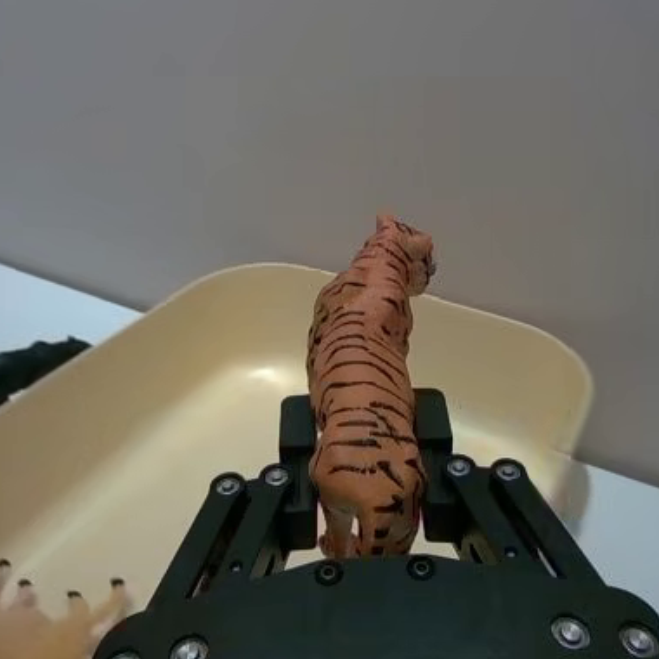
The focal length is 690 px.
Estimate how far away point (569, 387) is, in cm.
34.8
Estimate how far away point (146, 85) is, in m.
0.438
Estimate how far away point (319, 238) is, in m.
0.428
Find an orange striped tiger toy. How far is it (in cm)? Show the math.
Pixel: (366, 368)
Opposite edges: (307, 384), (411, 389)
Size in pixels = √((411 - 307)² + (389 - 384)²) = 104 px
Physical size ≈ 2.5 cm
Distance = focal length · physical size / size in pixels = 690 · 2.5 / 104 = 16.6 cm
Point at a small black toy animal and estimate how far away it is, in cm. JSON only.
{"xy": [13, 371], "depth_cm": 42.4}
